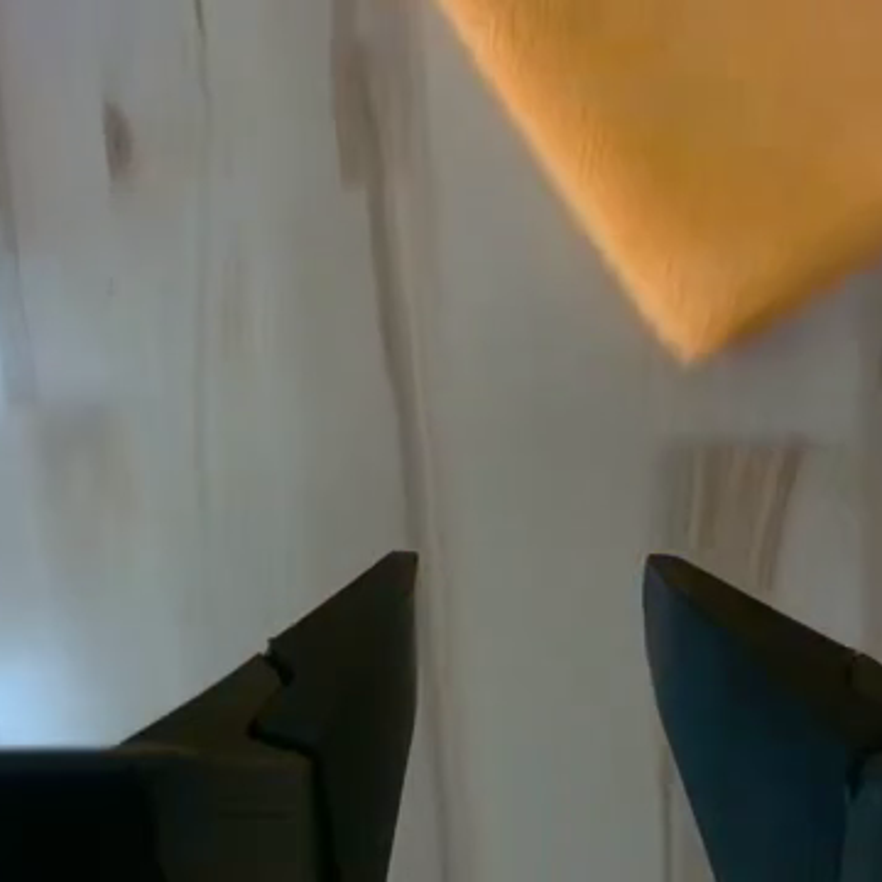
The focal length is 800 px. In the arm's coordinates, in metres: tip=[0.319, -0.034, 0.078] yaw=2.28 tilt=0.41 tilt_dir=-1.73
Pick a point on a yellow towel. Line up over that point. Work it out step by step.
Yellow towel: at (760, 133)
Spot straight below the gripper: (594, 519)
Error right in the picture ≈ 0.034 m
Error up in the picture ≈ 0.079 m
Picture right, in the arm's axes = (cos(yaw), sin(yaw)) = (cos(2.28), sin(2.28)) = (-0.651, 0.759)
Picture up, in the arm's axes = (-sin(yaw), cos(yaw)) = (-0.759, -0.651)
Move = error right * picture right + error up * picture up = 0.034 * (-0.651, 0.759) + 0.079 * (-0.759, -0.651) = (-0.082, -0.026) m
Goal = tip + move = (0.319, -0.034) + (-0.082, -0.026) = (0.237, -0.060) m
Length of the move = sqrt((-0.082)^2 + (-0.026)^2) = 0.086 m
Lined up before moving (within 0.02 m)? 0.086 >= 0.02, so no
